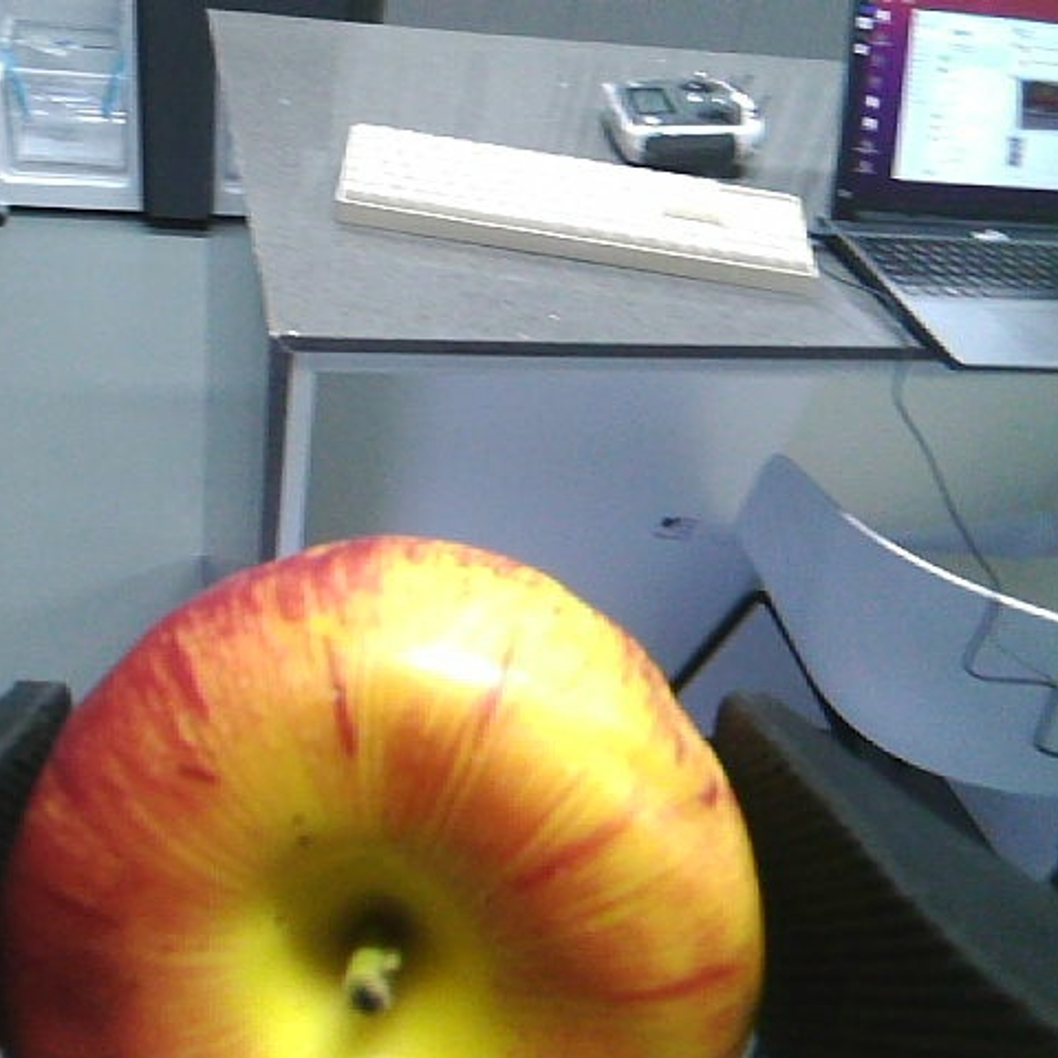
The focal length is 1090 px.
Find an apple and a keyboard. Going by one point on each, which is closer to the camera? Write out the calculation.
Apple: pixel (402, 774), depth ≈ 9.2 cm
Keyboard: pixel (578, 201), depth ≈ 98.8 cm
Depths: 9.2 < 98.8
Answer: apple
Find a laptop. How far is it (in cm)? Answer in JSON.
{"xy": [986, 157], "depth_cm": 105.9}
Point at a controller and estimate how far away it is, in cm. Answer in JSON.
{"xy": [682, 115], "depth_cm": 117.6}
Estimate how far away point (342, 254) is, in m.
0.93
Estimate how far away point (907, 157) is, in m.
1.05
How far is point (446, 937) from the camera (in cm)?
9.5
